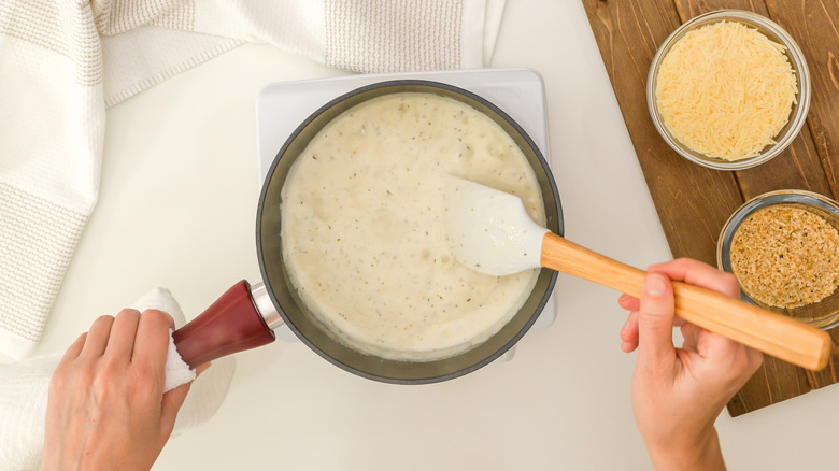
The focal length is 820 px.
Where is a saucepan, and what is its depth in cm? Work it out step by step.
Pixel: (283, 302)
Endpoints: (180, 347), (551, 173)
Span in pixels = sqrt((551 - 180)^2 + (347 - 173)^2) = 410 px
True span: about 26.7 cm
Distance = focal length * true span / span in pixels = 820 * 26.7 / 410 = 53.4 cm
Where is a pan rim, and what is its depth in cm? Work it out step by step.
Pixel: (282, 156)
Endpoints: (404, 79), (407, 382)
Span in pixels = sqrt((407 - 404)^2 + (382 - 79)^2) = 303 px
True span: about 19.0 cm
Distance = focal length * true span / span in pixels = 820 * 19.0 / 303 = 51.4 cm
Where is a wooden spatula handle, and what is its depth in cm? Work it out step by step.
Pixel: (699, 305)
Endpoints: (542, 247), (828, 355)
Span in pixels = sqrt((828 - 542)^2 + (355 - 247)^2) = 306 px
True span: about 16.3 cm
Distance = focal length * true span / span in pixels = 820 * 16.3 / 306 = 43.7 cm
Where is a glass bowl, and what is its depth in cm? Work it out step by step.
Pixel: (793, 59)
Endpoints: (679, 154), (784, 31)
Span in pixels = sqrt((784 - 679)^2 + (154 - 31)^2) = 162 px
True span: about 12.4 cm
Distance = focal length * true span / span in pixels = 820 * 12.4 / 162 = 62.8 cm
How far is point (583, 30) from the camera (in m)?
0.664
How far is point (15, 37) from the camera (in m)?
0.639
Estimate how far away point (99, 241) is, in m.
0.660
